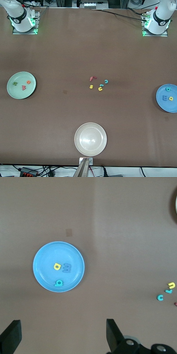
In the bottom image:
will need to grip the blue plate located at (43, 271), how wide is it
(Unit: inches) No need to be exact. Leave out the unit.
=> 8
